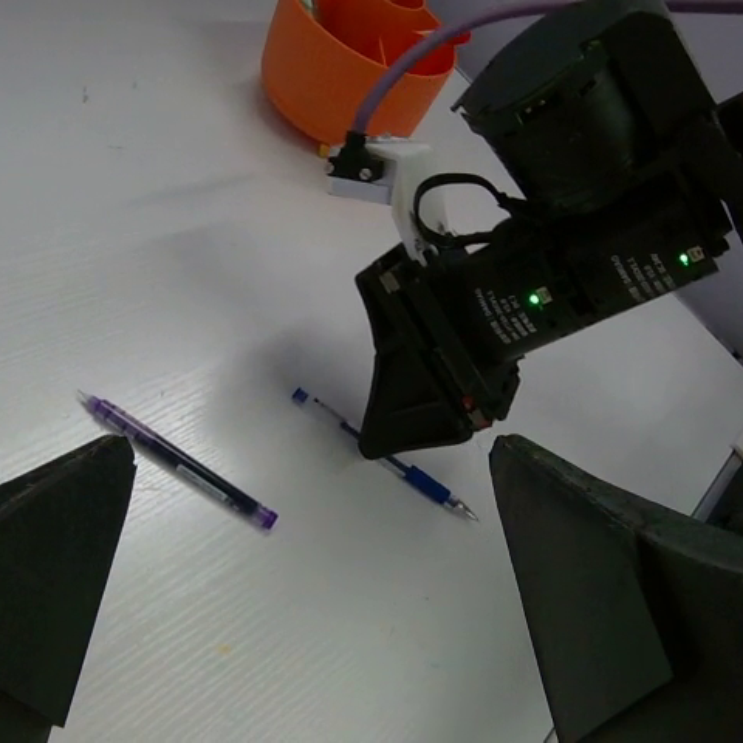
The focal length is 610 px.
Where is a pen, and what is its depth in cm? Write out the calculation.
Location: (101, 409)
Edges: (79, 394), (273, 525)
Size in the image = √((273 − 79)² + (525 − 394)²) = 234 px
Physical size ≈ 12.0 cm
Distance = focal length × physical size / size in the image = 610 × 12.0 / 234 = 31.3 cm
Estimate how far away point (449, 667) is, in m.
0.314
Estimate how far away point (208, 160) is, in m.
0.444
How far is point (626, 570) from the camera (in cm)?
8.3
